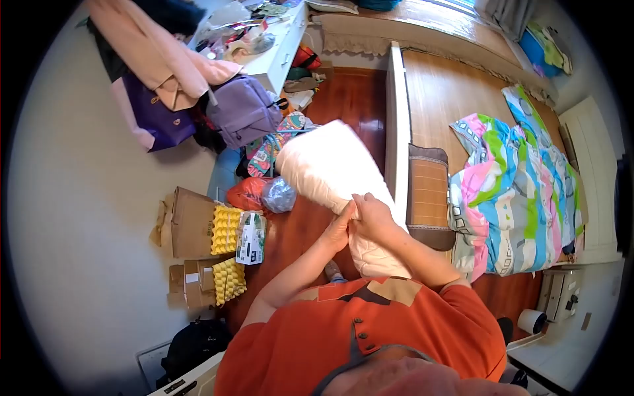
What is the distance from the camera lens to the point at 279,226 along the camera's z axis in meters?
1.363

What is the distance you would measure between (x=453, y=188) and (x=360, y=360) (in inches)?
35.92

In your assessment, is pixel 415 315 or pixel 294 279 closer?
pixel 415 315

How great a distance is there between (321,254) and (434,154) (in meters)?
0.802

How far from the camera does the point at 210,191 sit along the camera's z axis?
1.171 metres

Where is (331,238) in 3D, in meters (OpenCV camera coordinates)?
(0.027, 0.074, 0.454)

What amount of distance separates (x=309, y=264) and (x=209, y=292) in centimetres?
101.6

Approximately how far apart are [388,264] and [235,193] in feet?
3.857

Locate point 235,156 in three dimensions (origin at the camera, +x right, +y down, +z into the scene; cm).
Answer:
(-62.0, -36.2, 138.4)

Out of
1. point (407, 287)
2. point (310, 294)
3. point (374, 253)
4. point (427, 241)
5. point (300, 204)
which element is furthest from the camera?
point (300, 204)

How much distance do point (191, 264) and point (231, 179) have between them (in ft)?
2.103

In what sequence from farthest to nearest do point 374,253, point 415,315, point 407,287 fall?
1. point 374,253
2. point 407,287
3. point 415,315

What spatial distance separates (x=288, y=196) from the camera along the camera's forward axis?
1307mm

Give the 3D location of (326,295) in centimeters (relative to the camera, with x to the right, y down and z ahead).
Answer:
(1.1, 15.8, 33.3)

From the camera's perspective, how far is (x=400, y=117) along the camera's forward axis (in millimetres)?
927

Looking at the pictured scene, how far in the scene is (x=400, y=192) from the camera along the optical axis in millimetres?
845

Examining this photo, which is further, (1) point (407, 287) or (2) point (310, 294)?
(2) point (310, 294)

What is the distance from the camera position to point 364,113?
56.64 inches

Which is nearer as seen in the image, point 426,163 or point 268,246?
point 426,163

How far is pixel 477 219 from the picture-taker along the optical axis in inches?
27.25

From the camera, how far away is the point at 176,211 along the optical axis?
31.12 inches

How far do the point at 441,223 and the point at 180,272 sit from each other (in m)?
1.369

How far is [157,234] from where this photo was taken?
0.740 metres
